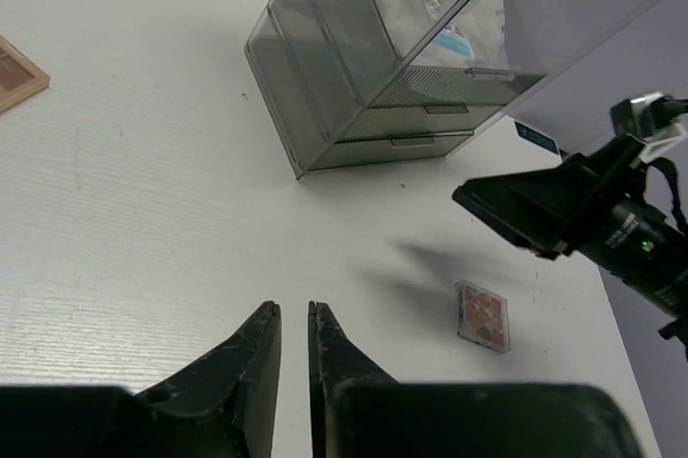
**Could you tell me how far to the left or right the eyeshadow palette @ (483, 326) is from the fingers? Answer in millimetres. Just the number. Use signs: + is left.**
-196

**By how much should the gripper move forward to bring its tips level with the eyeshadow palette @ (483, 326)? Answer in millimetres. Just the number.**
189

